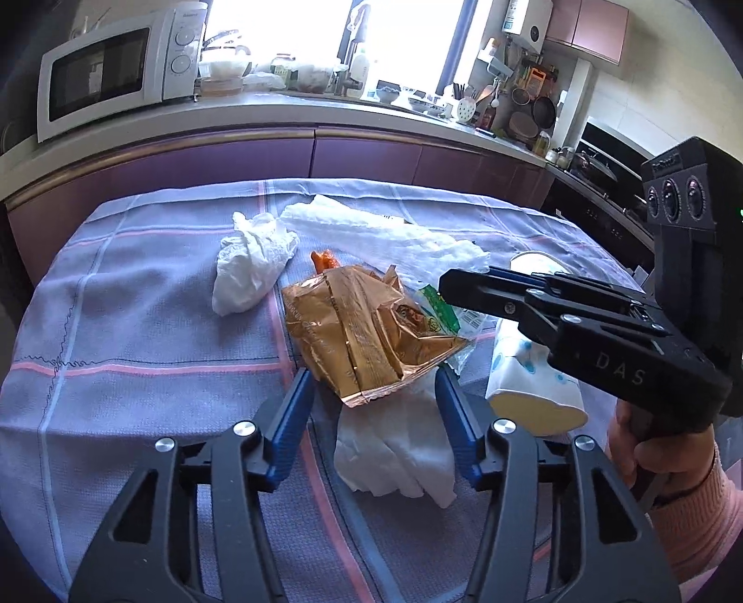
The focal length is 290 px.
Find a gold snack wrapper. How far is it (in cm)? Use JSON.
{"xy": [365, 340], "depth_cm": 12.6}
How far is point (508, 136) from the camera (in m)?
1.680
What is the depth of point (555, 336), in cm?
8.4
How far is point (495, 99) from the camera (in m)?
1.352
